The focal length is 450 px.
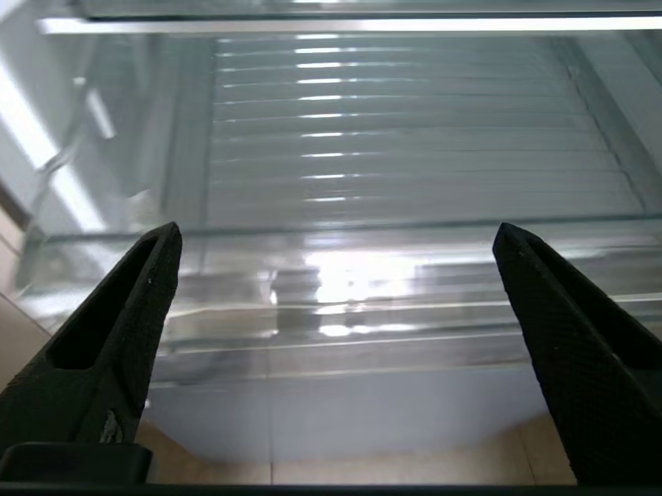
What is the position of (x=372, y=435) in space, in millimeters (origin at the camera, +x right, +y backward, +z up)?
(71, -781, -328)

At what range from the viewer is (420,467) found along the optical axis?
3.458 feet

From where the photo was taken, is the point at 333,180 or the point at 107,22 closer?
the point at 107,22

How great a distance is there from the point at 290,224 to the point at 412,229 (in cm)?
9.7

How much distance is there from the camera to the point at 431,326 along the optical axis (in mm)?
377

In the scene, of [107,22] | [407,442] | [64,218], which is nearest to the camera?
[107,22]

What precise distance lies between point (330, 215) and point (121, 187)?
15.8 centimetres

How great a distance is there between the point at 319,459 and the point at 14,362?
659mm

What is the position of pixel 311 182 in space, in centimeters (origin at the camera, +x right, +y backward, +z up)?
(-1.6, -34.7, 5.1)

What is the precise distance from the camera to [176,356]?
36.0 centimetres

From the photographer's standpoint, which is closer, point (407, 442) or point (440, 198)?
point (440, 198)

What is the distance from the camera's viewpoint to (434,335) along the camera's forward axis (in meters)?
0.38

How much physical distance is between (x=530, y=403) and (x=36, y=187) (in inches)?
26.09

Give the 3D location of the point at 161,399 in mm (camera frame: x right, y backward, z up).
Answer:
(-184, -468, -164)

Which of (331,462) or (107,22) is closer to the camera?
(107,22)

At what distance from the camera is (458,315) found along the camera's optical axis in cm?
38.4

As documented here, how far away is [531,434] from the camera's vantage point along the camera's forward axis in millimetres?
1113

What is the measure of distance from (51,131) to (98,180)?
0.181 ft

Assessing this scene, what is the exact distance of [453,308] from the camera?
1.260 feet

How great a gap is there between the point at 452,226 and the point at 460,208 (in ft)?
0.05

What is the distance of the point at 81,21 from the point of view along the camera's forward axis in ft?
0.67

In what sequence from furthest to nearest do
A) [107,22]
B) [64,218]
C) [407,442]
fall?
[407,442] → [64,218] → [107,22]

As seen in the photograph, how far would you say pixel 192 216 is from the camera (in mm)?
338
